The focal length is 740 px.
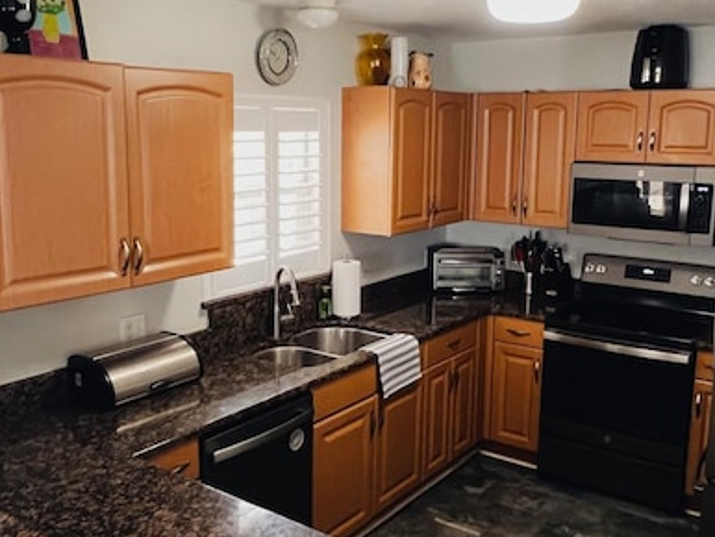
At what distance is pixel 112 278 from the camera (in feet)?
7.37

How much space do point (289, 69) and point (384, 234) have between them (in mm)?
944

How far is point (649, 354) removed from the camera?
354 centimetres

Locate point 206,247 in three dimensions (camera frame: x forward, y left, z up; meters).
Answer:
(2.55, 0.52, 0.07)

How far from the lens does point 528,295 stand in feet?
14.1

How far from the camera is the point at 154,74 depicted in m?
2.28

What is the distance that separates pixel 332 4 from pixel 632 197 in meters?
1.84

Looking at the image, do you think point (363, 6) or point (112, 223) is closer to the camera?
point (112, 223)

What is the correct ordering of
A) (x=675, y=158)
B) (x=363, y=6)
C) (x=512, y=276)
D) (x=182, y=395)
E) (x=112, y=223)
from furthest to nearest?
(x=512, y=276)
(x=675, y=158)
(x=363, y=6)
(x=182, y=395)
(x=112, y=223)

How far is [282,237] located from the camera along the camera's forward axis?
3512 mm

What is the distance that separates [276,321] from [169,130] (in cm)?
126

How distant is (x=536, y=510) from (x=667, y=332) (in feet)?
3.51

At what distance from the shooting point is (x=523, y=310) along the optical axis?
4.03m

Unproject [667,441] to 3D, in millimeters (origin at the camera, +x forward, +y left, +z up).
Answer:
(3574, -1464, -817)

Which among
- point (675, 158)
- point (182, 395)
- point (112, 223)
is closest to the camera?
point (112, 223)

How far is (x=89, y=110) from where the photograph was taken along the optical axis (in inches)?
82.5

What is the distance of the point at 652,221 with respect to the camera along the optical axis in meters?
3.75

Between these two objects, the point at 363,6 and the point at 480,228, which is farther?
the point at 480,228

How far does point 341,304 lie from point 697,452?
1.81 metres

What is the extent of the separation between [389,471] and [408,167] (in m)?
1.49

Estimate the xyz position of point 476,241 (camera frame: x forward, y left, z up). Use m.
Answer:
(4.72, -0.75, 0.17)

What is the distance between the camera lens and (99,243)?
7.17 ft

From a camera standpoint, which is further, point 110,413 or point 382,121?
point 382,121
